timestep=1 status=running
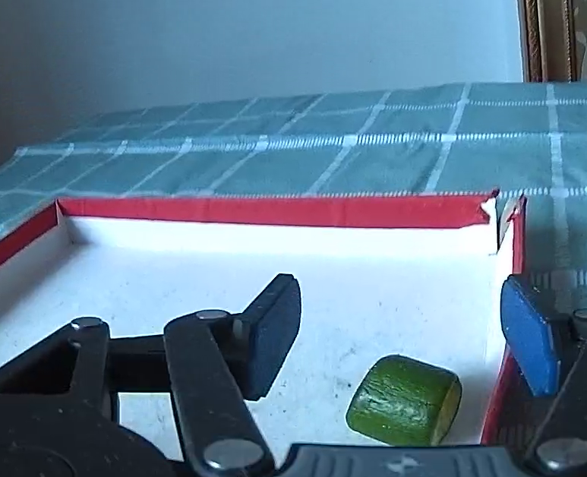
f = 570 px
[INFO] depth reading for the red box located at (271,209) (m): 0.339
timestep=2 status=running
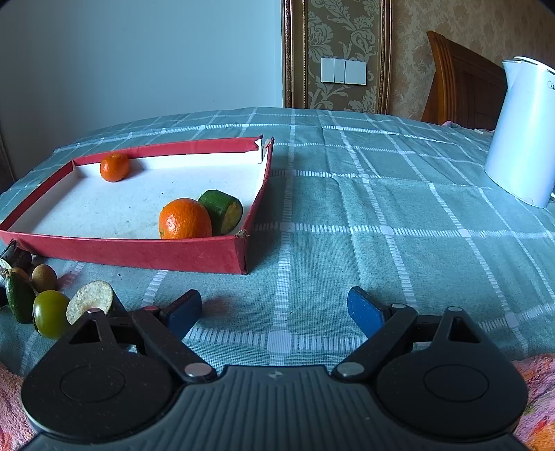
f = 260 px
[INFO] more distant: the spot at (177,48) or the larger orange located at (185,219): spot at (177,48)
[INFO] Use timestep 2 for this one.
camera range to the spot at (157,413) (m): 0.039
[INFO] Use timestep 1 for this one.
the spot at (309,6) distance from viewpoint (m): 0.836
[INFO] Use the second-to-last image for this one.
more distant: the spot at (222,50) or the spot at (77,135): spot at (222,50)
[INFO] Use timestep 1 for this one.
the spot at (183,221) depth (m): 0.364
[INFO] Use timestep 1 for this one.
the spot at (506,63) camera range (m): 0.817
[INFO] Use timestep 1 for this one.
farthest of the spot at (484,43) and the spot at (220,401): spot at (484,43)
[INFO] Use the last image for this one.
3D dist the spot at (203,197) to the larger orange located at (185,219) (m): 0.040
